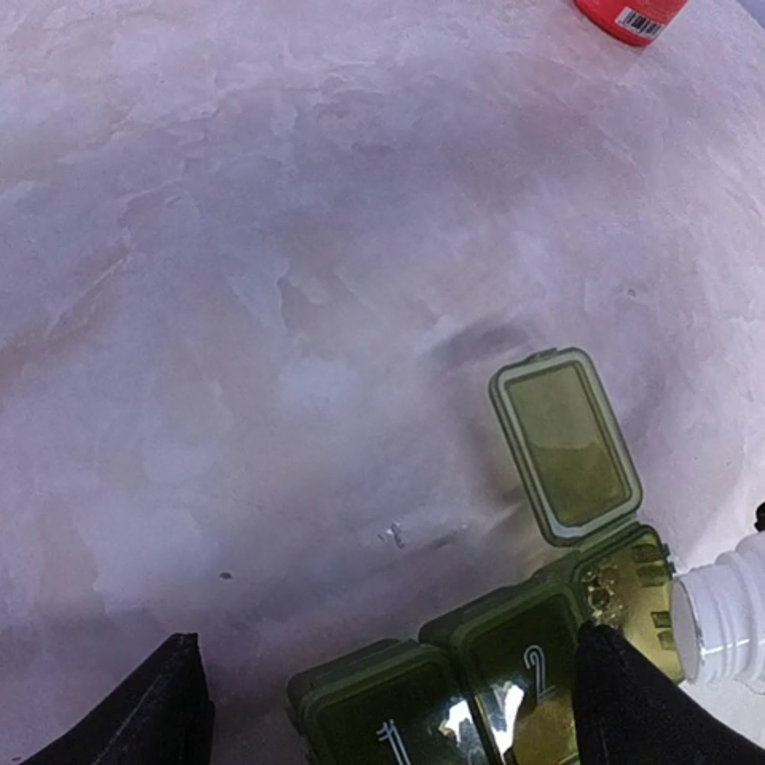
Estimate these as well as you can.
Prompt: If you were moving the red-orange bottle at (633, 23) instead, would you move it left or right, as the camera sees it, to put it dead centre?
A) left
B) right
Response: A)

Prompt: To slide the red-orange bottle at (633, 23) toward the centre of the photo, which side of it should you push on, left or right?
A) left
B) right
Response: B)

